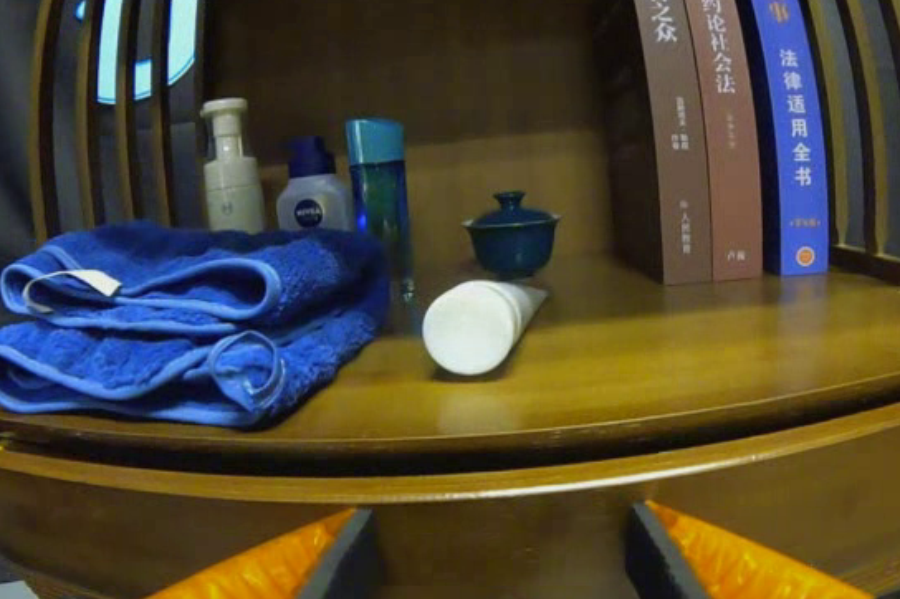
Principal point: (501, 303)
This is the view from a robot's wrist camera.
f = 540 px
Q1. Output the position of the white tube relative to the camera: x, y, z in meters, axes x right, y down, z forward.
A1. -0.007, 0.008, 0.202

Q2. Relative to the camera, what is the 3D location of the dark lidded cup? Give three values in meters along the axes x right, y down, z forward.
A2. 0.009, -0.056, 0.376

